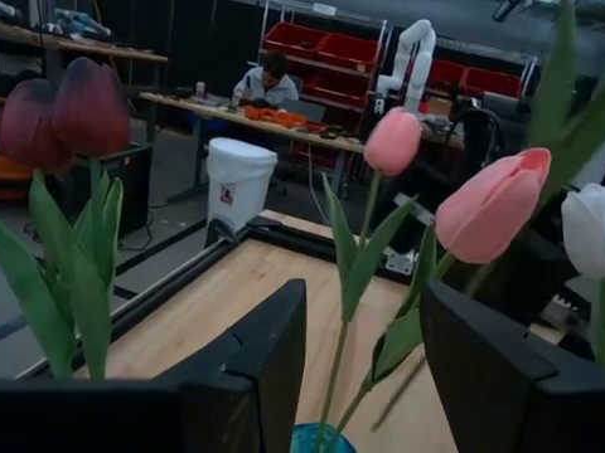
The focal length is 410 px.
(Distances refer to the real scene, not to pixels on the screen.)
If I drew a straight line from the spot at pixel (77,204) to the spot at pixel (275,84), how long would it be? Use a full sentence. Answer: Measured in 3D, the distance from the spot at pixel (77,204) to the spot at pixel (275,84) is 1.76 m.
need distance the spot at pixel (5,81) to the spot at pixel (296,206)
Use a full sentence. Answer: The distance of the spot at pixel (5,81) from the spot at pixel (296,206) is about 2.32 m.
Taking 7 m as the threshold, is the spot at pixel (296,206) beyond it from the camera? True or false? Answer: false
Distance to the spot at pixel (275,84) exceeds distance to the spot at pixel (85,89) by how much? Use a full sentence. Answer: How much farther the spot at pixel (275,84) is than the spot at pixel (85,89) from the camera: 3.14 m.
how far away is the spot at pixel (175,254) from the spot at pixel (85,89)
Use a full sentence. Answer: The distance of the spot at pixel (85,89) from the spot at pixel (175,254) is about 2.38 m.
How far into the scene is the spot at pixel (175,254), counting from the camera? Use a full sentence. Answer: The range from the camera to the spot at pixel (175,254) is 2.49 m.
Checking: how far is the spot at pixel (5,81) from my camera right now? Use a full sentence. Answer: Along the camera's viewing axis, the spot at pixel (5,81) is 3.14 m out.
